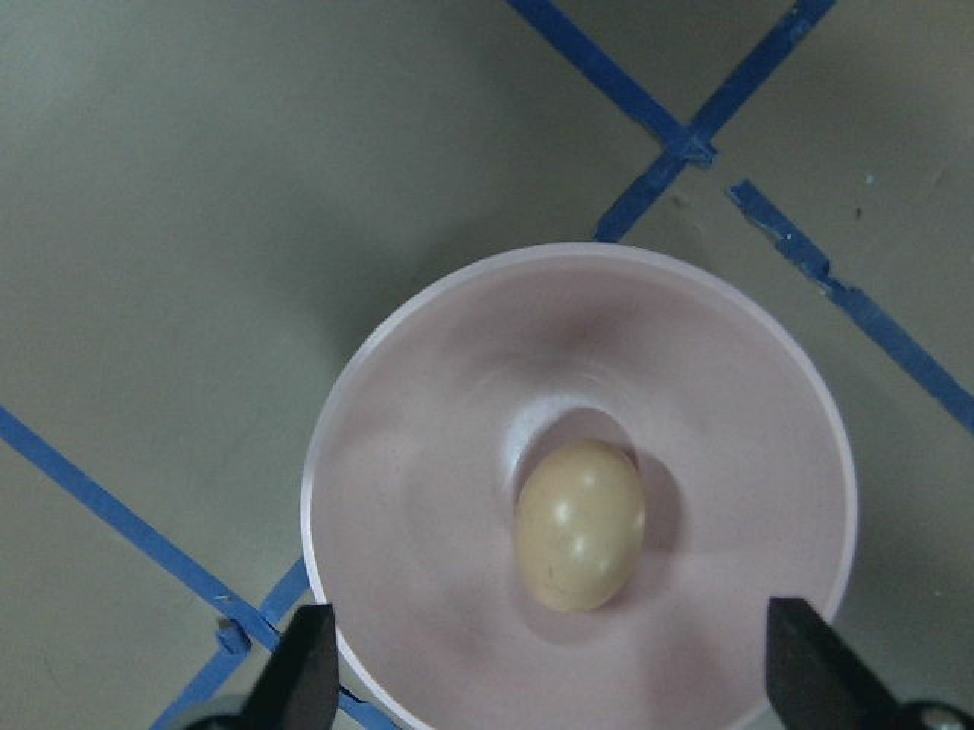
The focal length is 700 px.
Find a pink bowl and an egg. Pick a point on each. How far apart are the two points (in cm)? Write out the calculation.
Pink bowl: at (542, 345), depth ≈ 23.7 cm
Egg: at (580, 516), depth ≈ 22.0 cm
Difference in the image plane ≈ 5.5 cm
Depth difference = 23.7 - 22.0 = 1.7 cm
Straight-line distance = √(difference in the image plane² + depth difference²) = √(5.5² + 1.7²) = 5.8 cm
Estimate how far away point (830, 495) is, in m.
0.189
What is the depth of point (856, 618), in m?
0.262
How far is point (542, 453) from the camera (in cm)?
24.8
